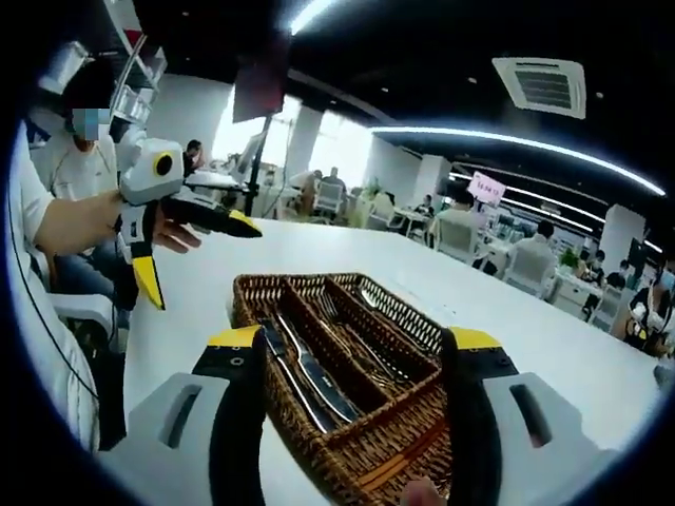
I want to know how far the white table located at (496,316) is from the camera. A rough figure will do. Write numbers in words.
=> Forty-eight centimetres
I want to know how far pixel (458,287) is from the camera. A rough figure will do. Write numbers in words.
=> Sixty-four centimetres
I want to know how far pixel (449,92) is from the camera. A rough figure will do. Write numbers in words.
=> Two hundred sixty-one centimetres
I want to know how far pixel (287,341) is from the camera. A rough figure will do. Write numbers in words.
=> Twenty-five centimetres
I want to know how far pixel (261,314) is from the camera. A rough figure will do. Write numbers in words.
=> Twenty-nine centimetres
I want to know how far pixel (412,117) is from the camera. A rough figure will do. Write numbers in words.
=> Three hundred ninety-two centimetres
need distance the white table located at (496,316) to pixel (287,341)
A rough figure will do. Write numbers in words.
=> Fifty-three centimetres
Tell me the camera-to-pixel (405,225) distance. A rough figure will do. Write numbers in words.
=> Four hundred thirty-three centimetres
